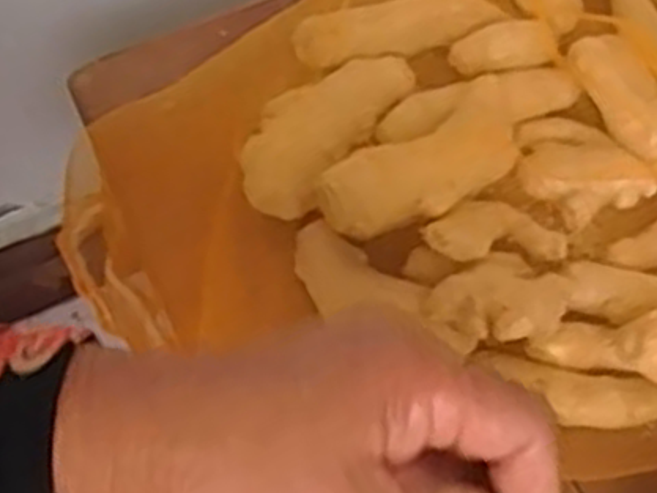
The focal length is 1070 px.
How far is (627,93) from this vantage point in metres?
0.450

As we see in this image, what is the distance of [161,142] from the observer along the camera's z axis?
465 millimetres

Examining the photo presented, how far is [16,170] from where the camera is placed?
70.6 cm

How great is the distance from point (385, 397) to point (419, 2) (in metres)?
0.269

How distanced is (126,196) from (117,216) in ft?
0.040

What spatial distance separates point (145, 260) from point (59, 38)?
22.9cm

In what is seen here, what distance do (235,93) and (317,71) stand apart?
0.127 feet

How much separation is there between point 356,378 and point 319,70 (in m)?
0.251

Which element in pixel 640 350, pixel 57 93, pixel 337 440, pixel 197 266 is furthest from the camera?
pixel 57 93

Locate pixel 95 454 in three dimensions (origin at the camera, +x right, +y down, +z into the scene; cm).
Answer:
(-5.8, 5.1, 26.4)

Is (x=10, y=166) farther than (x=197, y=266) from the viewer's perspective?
Yes

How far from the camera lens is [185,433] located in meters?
0.258

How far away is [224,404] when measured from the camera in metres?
0.260

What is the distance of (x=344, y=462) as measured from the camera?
0.257 meters

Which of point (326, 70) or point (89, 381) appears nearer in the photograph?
point (89, 381)

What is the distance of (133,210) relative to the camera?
0.461 metres

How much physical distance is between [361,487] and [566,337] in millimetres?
186

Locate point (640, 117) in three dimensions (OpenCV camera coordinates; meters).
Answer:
(0.131, -0.055, 0.455)

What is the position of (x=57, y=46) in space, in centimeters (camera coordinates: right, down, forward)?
(-16.4, -12.1, 63.4)

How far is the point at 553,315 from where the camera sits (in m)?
0.415

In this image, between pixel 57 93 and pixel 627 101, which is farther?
pixel 57 93

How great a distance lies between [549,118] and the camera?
48.1 centimetres

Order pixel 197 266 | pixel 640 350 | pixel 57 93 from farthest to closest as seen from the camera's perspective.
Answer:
pixel 57 93 → pixel 197 266 → pixel 640 350
